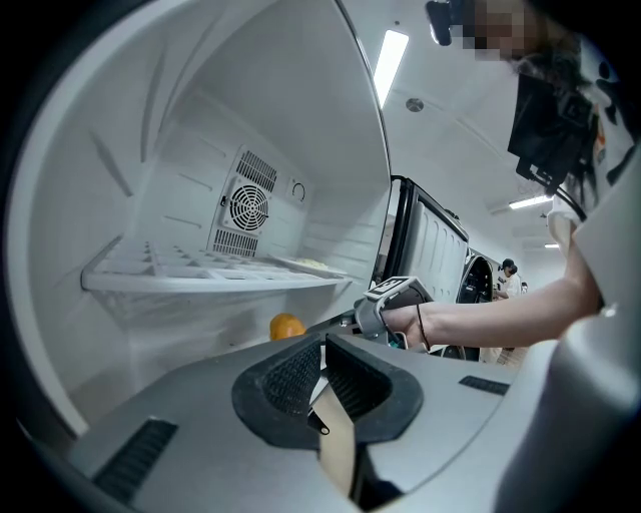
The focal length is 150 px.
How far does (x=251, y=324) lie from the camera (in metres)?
0.292

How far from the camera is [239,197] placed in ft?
0.712

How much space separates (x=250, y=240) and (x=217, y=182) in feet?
0.373

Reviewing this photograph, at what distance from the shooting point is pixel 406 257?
0.289 meters

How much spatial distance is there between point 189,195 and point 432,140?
348.1 cm

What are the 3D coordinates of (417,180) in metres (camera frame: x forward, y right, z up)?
(2.465, 1.852, 1.488)

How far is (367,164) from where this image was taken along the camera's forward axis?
0.817ft

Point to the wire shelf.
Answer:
[200,273]

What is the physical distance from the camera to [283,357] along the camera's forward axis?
7.1cm

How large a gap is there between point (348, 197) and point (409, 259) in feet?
0.631

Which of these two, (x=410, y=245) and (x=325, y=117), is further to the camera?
(x=410, y=245)

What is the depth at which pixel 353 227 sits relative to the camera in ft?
1.072

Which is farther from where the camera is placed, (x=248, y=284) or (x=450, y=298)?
(x=450, y=298)

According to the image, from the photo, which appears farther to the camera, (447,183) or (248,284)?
(447,183)

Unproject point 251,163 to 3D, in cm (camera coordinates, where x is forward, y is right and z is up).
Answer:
(22.2, -12.0, 16.1)

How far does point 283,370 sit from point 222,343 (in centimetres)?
24.1

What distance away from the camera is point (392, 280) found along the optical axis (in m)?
0.220

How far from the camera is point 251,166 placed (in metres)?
0.225
